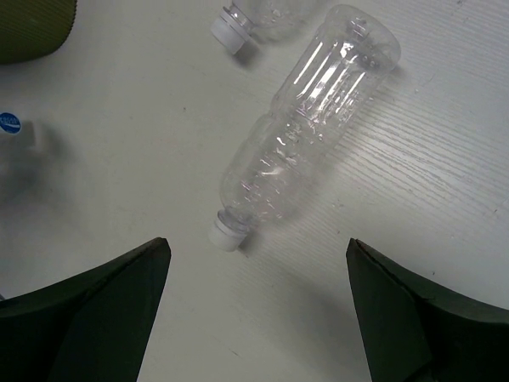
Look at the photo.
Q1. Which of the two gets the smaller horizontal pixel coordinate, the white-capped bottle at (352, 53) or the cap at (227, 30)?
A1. The cap

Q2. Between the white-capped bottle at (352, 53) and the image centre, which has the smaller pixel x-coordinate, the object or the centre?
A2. The centre

